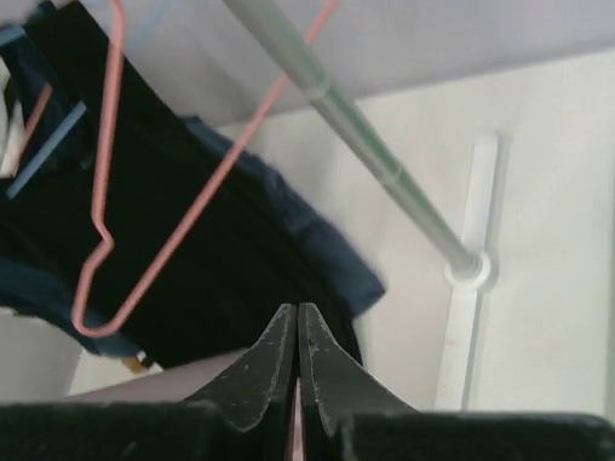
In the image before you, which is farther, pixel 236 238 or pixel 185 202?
pixel 236 238

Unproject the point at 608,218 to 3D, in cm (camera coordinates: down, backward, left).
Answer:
(-1.3, -52.2, -33.5)

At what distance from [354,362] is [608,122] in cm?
60.8

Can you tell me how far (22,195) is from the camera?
1.442 feet

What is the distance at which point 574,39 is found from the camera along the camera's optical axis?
610mm

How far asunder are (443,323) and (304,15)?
1.460 feet

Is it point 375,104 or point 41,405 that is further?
point 375,104

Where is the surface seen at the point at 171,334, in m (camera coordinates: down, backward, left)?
(0.126, -0.571, 0.165)

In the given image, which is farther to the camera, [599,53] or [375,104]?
[375,104]

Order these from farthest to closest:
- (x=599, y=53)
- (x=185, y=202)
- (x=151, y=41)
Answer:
(x=151, y=41), (x=599, y=53), (x=185, y=202)

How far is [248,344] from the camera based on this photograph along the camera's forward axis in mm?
607

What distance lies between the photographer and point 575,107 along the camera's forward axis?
1.948ft

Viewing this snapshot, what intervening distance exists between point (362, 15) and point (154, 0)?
0.290 metres

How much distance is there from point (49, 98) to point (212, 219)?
210mm

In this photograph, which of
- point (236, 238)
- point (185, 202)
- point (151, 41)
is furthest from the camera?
point (151, 41)

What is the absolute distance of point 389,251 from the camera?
2.088ft

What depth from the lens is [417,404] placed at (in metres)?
0.539

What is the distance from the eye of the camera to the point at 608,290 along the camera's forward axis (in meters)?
0.493

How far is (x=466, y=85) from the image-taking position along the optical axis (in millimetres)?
686

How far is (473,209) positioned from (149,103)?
1.279 ft

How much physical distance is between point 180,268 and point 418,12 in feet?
1.437

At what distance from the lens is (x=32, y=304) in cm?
51.1

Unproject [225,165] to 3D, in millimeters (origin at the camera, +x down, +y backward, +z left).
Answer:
(-47, -346, 59)
